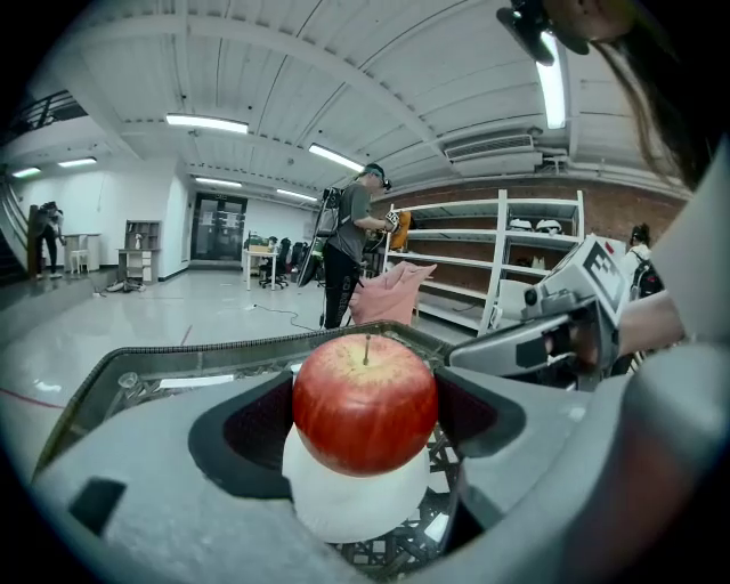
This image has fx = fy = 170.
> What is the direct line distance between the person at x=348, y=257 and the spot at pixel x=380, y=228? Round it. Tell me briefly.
Approximately 0.3 m.
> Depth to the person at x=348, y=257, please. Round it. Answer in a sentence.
I'd estimate 1.3 m.
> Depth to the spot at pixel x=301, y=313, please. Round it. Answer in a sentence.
The depth is 2.4 m.
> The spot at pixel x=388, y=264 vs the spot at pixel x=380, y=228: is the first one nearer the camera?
No
